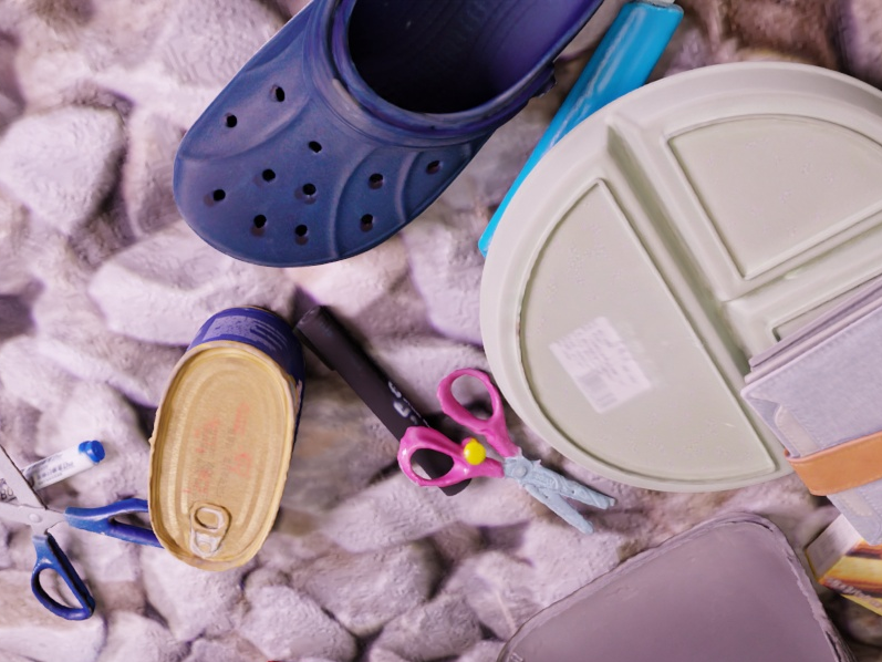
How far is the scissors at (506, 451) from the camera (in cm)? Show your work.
Opposite edges: (443, 378), (606, 509)
Physical size across the line of sight ≈ 11.5 cm
Apparent size = √((606 - 443)² + (509 - 378)²) = 209 px
Focal length ≈ 1020 px
Distance from the camera = focal length · physical size / apparent size = 1020 · 11.5 / 209 = 56.1 cm
